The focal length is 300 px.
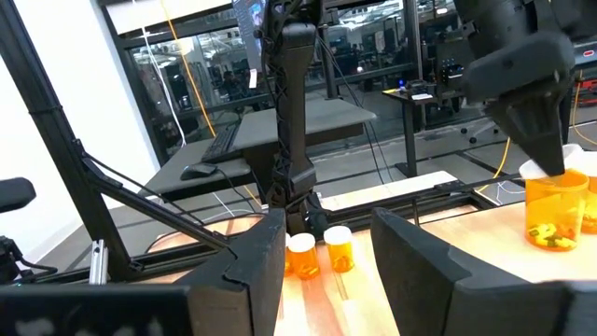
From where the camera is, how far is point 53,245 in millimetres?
2503

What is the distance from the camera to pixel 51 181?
2552 mm

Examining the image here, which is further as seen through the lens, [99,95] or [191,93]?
[191,93]

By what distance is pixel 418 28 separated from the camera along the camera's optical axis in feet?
10.72

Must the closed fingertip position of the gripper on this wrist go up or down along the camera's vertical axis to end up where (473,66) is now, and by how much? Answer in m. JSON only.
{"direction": "up", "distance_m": 0.100}

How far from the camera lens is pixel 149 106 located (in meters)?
3.54

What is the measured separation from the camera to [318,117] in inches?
43.43

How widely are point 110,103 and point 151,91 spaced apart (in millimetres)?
498

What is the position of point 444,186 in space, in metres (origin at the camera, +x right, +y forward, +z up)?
(0.313, 0.670, -0.042)

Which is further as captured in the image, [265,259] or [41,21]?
[41,21]

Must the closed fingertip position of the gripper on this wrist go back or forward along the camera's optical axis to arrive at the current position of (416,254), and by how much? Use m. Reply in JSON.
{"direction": "back", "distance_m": 0.038}

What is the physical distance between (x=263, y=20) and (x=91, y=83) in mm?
3247

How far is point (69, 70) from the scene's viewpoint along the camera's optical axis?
2.69 m

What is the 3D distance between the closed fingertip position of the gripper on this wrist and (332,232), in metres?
0.41

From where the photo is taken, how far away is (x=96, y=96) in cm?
294.8

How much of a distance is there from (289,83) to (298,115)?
5.8 centimetres

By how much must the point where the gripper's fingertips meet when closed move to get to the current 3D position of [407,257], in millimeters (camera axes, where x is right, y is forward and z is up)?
(16, -33, -4)

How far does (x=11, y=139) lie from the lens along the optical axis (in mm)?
2279

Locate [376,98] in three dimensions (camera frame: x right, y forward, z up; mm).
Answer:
(858, 3576, 813)

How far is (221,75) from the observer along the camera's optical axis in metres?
3.47

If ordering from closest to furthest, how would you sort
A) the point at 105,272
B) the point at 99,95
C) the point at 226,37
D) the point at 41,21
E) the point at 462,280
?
the point at 462,280, the point at 105,272, the point at 41,21, the point at 99,95, the point at 226,37

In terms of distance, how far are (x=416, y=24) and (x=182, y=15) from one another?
99.23 inches

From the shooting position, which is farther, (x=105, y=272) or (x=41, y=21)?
(x=41, y=21)

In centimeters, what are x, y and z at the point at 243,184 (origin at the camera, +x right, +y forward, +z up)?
(-19.0, 95.5, -5.4)

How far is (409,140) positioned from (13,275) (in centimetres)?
249.9

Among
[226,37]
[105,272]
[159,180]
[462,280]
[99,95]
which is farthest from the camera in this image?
[226,37]

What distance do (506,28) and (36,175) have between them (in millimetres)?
3209
